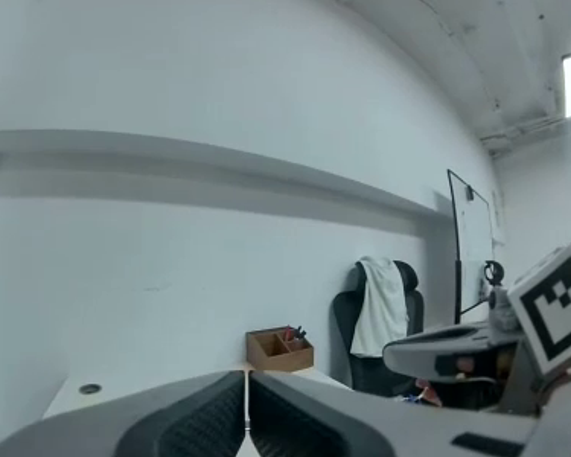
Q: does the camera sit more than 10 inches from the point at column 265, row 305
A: Yes
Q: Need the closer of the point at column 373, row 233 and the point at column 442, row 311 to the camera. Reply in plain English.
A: Weighing the point at column 373, row 233 against the point at column 442, row 311 for camera distance, the nearer is the point at column 373, row 233.
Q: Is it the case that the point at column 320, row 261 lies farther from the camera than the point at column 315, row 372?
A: Yes
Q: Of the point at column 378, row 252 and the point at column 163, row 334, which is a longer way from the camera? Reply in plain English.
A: Ranking the point at column 378, row 252 and the point at column 163, row 334 by depth, the farther comes out as the point at column 378, row 252.
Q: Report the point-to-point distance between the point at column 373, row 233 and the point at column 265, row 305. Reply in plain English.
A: As the crow flies, the point at column 373, row 233 to the point at column 265, row 305 is 30.8 inches.
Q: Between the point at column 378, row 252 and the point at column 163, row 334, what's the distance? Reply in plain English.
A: Measured point to point, the point at column 378, row 252 and the point at column 163, row 334 are 46.4 inches apart.
